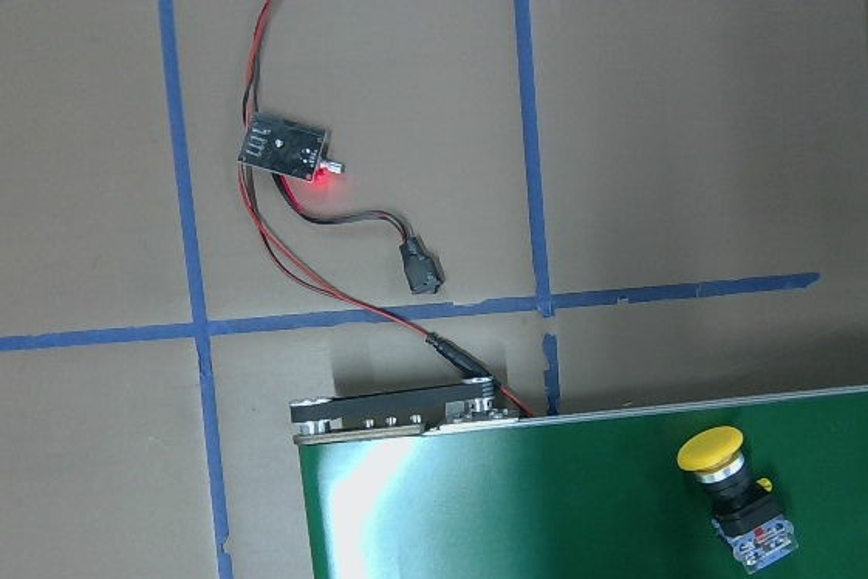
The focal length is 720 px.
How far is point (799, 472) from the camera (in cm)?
42.2
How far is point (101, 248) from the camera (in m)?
0.50
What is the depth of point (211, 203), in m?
0.49
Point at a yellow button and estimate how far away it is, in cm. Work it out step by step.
Location: (709, 449)
Opposite edges: (680, 465), (741, 435)
Apparent span = √((741 − 680)² + (465 − 435)²) = 68 px
Physical span ≈ 3.9 cm
Depth = focal length × physical span / apparent span = 720 × 3.9 / 68 = 41.3 cm
